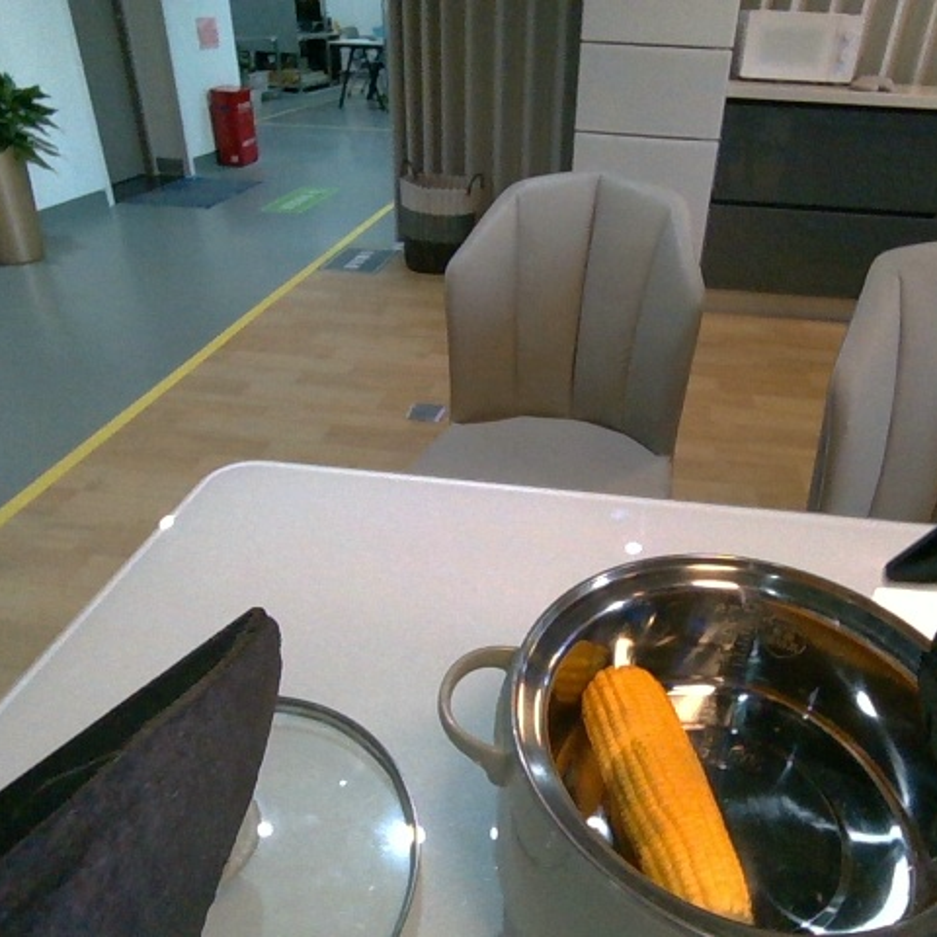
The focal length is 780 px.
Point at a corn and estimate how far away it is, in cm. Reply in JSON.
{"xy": [664, 801], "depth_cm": 38.7}
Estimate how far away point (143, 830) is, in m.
0.071
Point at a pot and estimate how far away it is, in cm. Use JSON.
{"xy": [785, 668], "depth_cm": 45.8}
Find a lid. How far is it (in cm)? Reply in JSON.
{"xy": [328, 869], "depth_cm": 44.7}
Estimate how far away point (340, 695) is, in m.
0.567
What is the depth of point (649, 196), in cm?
134.6
